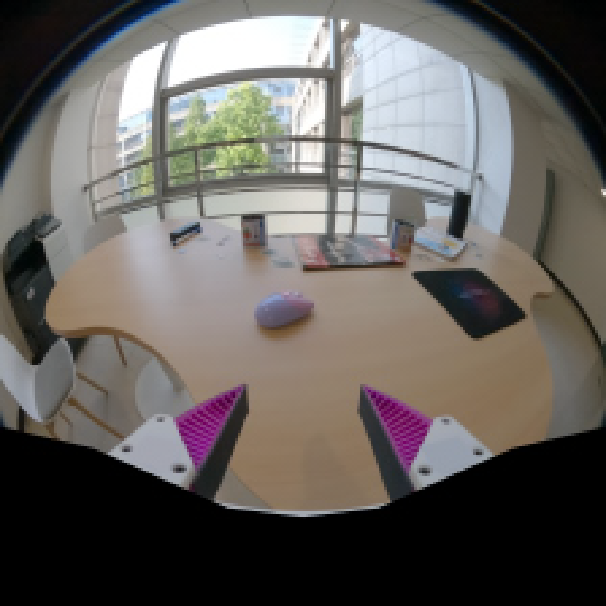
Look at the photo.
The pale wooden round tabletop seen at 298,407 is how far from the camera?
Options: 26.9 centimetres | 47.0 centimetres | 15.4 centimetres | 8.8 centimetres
26.9 centimetres
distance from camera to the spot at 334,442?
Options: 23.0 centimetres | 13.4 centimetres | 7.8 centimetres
23.0 centimetres
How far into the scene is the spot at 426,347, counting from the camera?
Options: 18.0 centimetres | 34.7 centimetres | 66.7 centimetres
34.7 centimetres
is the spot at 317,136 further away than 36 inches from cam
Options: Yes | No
Yes
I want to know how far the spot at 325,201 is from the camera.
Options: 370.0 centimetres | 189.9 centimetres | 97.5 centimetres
189.9 centimetres
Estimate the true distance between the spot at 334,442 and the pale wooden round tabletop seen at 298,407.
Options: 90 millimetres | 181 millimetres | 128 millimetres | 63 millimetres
63 millimetres
